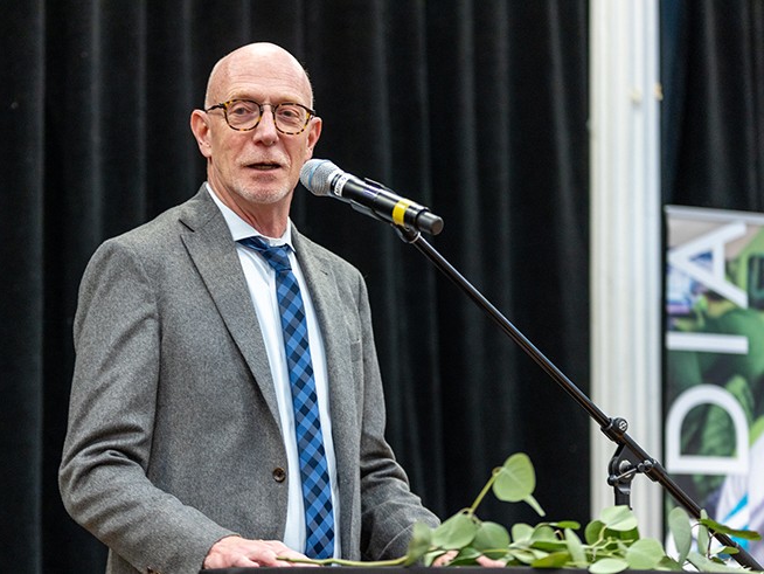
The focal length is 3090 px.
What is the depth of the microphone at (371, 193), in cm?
369.5
